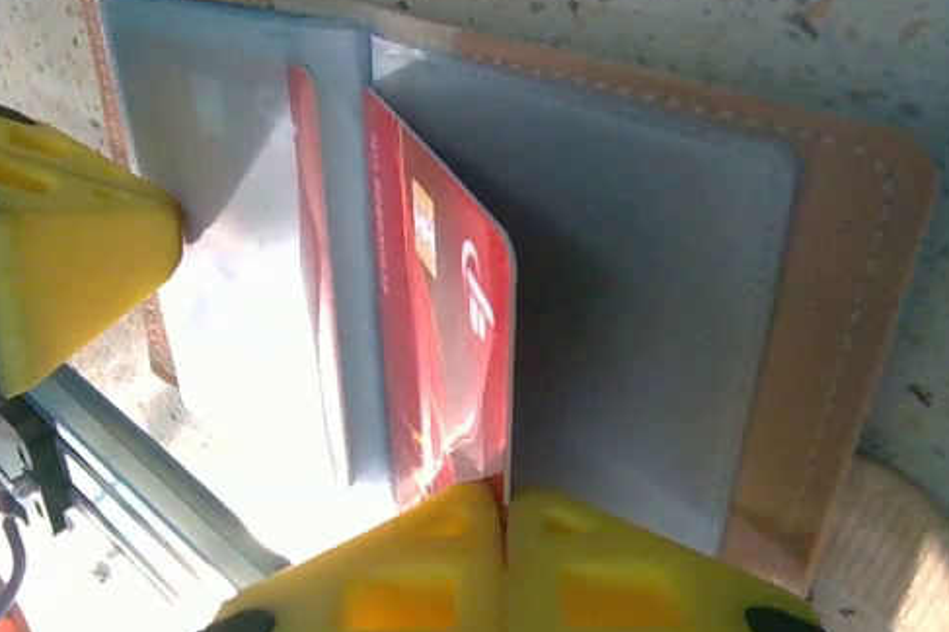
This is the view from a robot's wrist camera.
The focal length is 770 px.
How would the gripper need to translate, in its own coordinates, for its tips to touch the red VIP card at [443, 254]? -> Left 8 mm / up 27 mm / forward 21 mm.
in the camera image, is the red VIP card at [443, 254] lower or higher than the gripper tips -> Higher.
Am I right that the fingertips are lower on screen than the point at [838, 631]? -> No.
